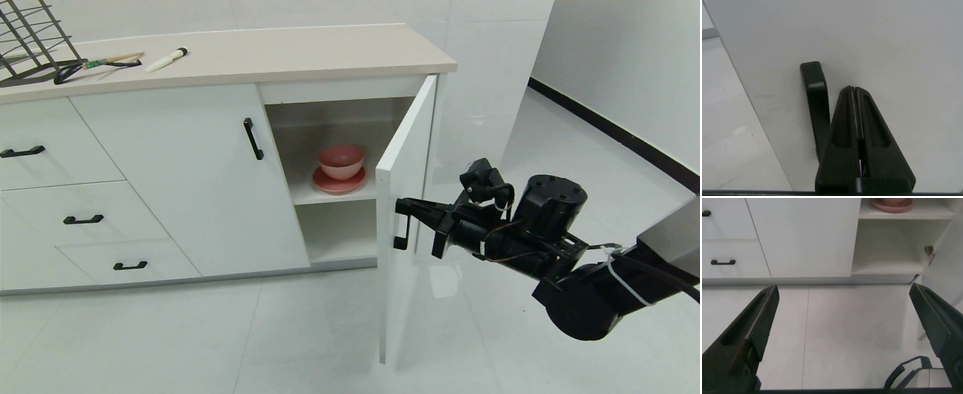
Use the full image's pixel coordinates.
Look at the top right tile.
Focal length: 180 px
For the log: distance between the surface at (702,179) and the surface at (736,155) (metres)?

0.144m.

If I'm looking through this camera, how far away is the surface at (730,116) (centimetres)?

105.6cm.

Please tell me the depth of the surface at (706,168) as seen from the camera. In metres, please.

0.804m.

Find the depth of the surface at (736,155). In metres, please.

0.849m.

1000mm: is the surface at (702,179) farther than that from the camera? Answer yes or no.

No.

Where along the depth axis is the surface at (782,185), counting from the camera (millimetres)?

720mm.

